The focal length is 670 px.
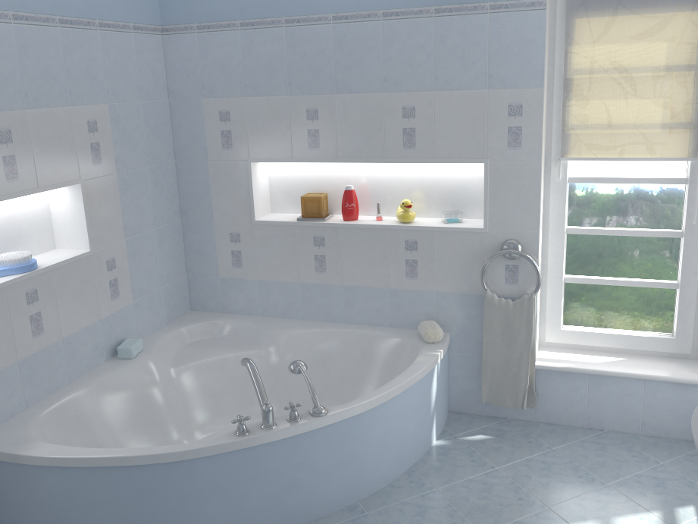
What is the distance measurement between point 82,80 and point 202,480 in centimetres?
184

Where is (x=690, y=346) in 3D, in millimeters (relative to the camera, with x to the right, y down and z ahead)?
(1671, 416, 3280)

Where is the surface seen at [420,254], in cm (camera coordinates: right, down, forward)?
(37, -4, 342)

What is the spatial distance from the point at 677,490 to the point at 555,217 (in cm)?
133

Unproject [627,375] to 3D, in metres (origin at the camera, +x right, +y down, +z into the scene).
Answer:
(1.32, 0.54, 3.19)

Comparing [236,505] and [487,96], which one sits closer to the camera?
[236,505]

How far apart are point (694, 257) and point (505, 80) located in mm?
1233

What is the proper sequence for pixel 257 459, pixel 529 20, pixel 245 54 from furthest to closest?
pixel 245 54 > pixel 529 20 > pixel 257 459

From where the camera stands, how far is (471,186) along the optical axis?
3433 mm

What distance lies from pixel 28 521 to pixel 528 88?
9.00ft

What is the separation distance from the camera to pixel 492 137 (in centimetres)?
315

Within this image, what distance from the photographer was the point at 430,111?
321 cm

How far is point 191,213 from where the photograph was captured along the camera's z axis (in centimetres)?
381

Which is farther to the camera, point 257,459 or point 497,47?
point 497,47

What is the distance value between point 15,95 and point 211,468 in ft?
5.47

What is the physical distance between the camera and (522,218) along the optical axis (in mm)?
3202

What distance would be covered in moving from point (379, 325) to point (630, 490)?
1.42 m

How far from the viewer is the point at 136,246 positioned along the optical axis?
348 centimetres

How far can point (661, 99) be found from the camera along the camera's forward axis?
9.92 ft

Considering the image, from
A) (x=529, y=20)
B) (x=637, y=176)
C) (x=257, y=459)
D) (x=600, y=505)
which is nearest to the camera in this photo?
(x=257, y=459)

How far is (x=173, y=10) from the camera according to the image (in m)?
3.52

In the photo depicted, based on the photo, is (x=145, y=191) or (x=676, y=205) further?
(x=145, y=191)

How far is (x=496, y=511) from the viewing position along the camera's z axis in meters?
2.77
